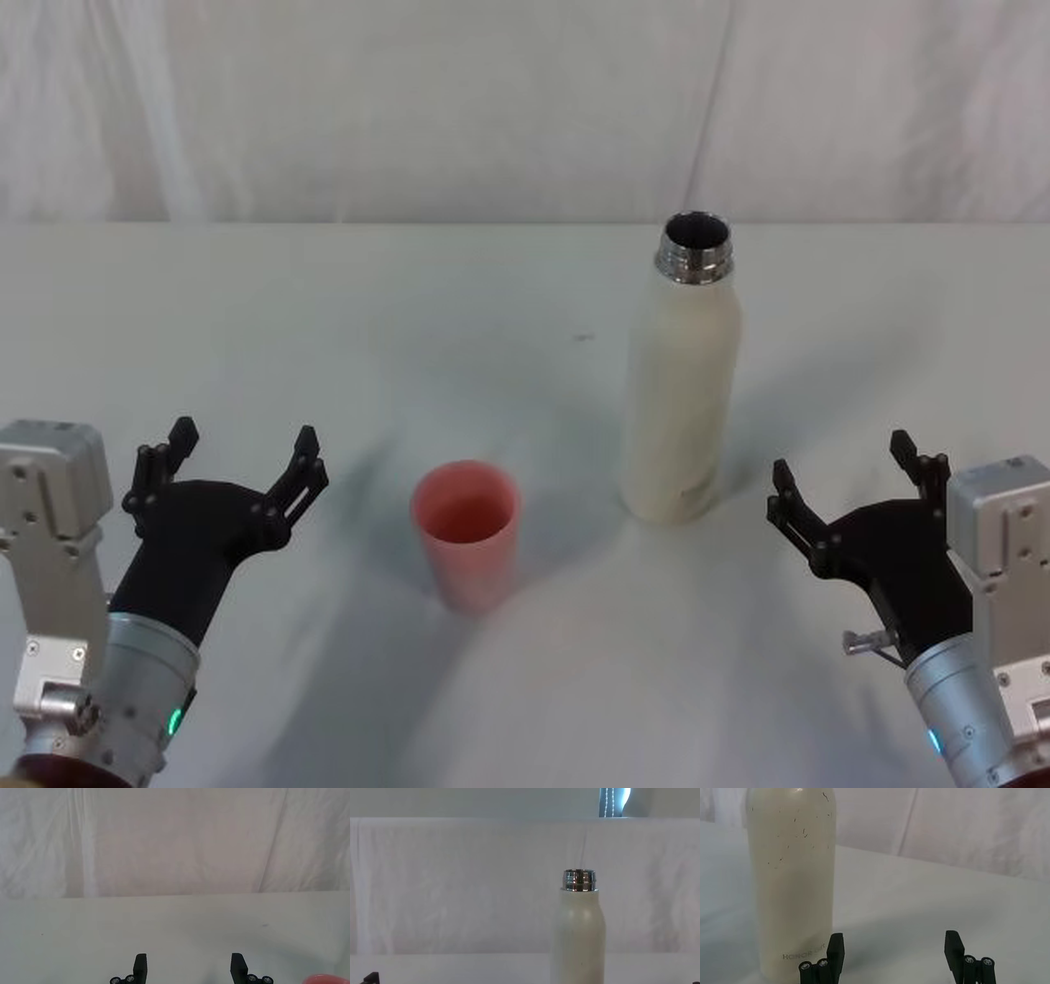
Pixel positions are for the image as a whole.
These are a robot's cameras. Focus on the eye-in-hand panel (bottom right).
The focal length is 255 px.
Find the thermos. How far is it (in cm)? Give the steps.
Location: (793, 854)
Edges: (748, 842), (835, 842)
Span in pixels = 835 - 748 = 87 px
Real span ≈ 6.2 cm
Depth = focal length * real span / span in pixels = 255 * 6.2 / 87 = 18.2 cm
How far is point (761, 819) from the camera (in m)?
0.17
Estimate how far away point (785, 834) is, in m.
0.17
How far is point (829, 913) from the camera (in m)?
0.22
